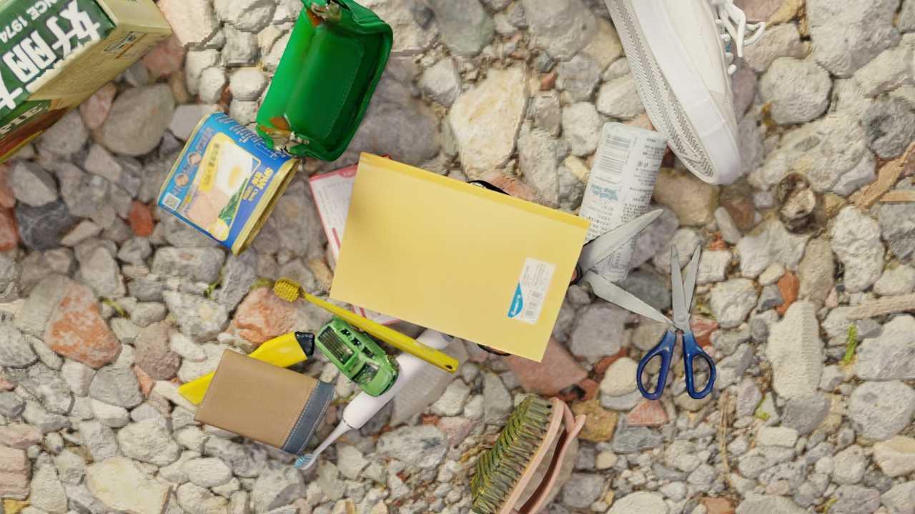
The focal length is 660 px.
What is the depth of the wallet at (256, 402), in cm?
64.8
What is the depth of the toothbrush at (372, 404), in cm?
66.7
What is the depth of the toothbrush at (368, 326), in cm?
61.8
